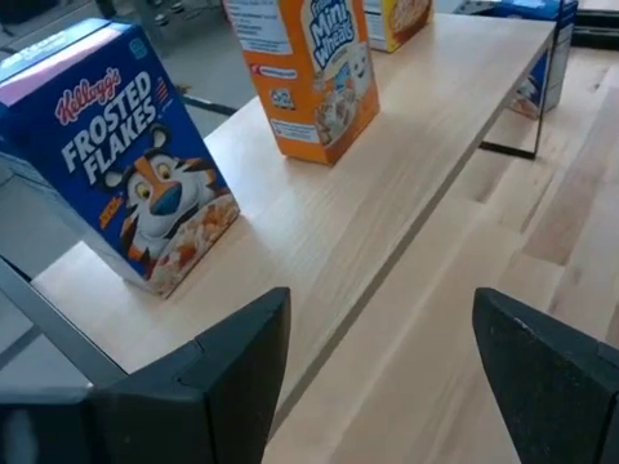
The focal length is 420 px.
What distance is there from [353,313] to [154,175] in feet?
0.392

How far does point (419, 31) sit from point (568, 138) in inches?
8.48

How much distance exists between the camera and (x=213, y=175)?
24.4cm

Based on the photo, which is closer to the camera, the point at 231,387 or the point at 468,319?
the point at 231,387

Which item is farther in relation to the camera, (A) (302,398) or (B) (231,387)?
(A) (302,398)

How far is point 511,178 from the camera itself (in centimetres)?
42.6

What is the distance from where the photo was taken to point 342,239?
0.235 meters

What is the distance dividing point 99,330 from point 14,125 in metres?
0.120

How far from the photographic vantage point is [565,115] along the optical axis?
0.466m

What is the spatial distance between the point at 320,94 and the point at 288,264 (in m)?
0.101

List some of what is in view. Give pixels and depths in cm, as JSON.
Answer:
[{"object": "blue box", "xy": [114, 168], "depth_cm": 19.4}]

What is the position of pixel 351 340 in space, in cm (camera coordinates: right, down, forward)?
(3.6, 9.3, 35.4)

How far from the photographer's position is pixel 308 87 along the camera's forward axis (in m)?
0.237

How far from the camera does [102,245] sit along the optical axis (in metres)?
0.210

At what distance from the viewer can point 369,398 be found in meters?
0.318

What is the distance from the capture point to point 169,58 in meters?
3.157

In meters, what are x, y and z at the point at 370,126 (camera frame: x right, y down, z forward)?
(0.044, -0.075, 0.298)
